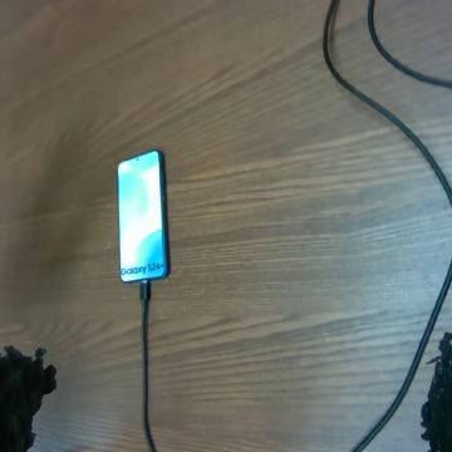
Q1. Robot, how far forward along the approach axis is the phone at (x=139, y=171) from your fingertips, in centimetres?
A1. 42.1 cm

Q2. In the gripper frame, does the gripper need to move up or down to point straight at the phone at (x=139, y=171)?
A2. Down

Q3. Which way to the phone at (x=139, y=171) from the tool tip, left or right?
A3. Left

